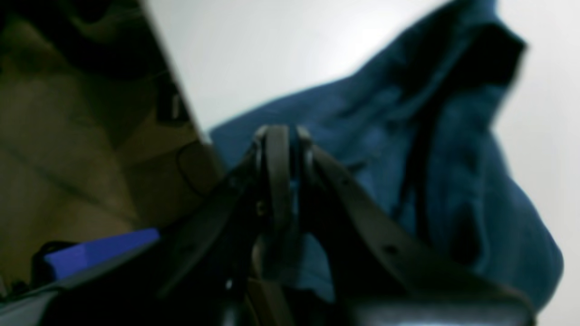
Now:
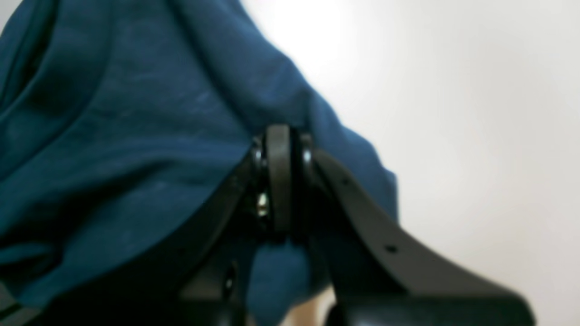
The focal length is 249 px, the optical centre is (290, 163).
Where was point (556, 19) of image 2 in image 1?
out of view
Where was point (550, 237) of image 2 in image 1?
out of view
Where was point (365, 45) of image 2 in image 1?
[531, 146]
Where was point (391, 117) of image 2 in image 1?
[541, 200]
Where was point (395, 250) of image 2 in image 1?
on the gripper
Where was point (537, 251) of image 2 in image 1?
out of view
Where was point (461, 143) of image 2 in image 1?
out of view
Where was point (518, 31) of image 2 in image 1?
out of view
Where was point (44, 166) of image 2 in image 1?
hidden
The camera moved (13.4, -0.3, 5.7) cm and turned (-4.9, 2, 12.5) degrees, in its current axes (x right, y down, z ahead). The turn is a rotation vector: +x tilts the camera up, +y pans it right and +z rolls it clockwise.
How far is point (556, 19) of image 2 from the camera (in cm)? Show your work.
Same point in image 1: out of view, so can't triangulate
Estimated depth: about 15.1 cm
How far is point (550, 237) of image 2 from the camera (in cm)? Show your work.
Same point in image 1: out of view, so can't triangulate
Estimated depth: about 15.2 cm
